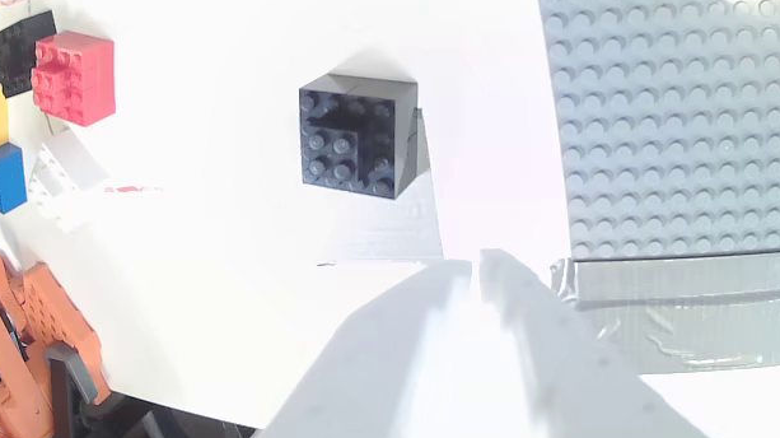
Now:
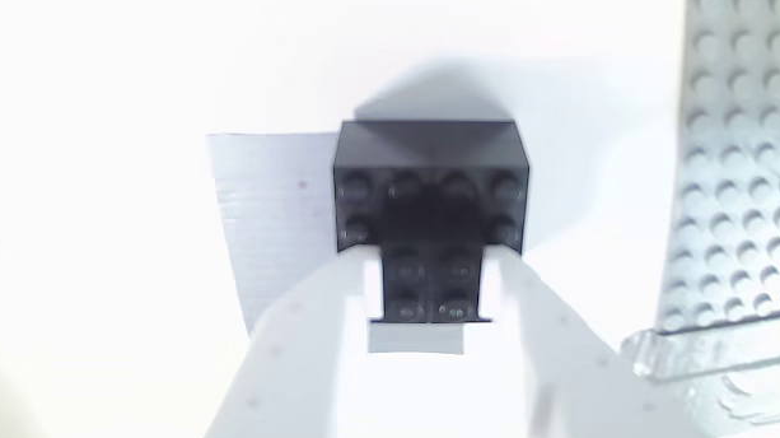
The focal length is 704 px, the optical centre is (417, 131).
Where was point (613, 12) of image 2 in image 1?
[498, 32]
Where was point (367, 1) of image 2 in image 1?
[364, 35]
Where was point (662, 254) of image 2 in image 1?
[562, 196]
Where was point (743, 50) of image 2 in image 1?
[587, 49]
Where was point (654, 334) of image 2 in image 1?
[571, 262]
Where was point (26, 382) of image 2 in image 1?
[164, 303]
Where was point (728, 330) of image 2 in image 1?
[632, 265]
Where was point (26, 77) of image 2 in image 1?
[182, 82]
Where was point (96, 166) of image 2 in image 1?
[224, 136]
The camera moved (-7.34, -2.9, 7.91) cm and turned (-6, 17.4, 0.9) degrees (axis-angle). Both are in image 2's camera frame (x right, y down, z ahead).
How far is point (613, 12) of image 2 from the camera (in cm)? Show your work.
In image 1: (498, 32)
Lens distortion: too large to triangulate
Estimated depth: about 11.9 cm
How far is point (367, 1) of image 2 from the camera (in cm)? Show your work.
In image 1: (364, 35)
Lens distortion: small
Corrected for the turn = (364, 35) rotated by (6, -17.4, -0.9) degrees = (131, -49)
Parallax in x = 131 - 367 = -236 px
Pixels from centre = 131 - 417 = -286 px
Depth = (focal length * move right - pixels from centre * move ahead) / parallax = (704 * (-7.34) - (-286) * 7.91) / (-236) = (-5167.36 - (-2262.26)) / (-236) = -2905.1 / (-236) = 12.3 cm
